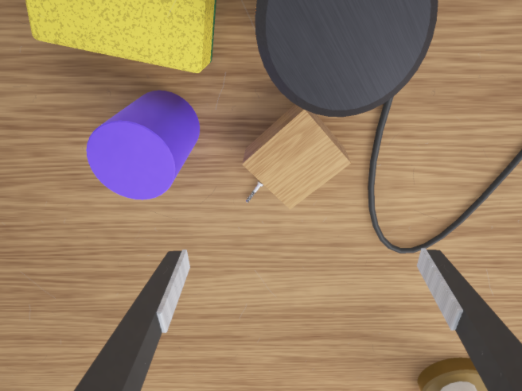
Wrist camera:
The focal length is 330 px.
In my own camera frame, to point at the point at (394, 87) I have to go up.
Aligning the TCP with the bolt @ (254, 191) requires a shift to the left.
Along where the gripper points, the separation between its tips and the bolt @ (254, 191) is 13.8 cm.
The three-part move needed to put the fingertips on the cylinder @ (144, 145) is 9.0 cm left, 3.0 cm up and 6.7 cm forward.
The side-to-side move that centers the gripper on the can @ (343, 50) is 1.3 cm right.
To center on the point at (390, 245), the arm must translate right.
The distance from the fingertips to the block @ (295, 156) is 11.0 cm.
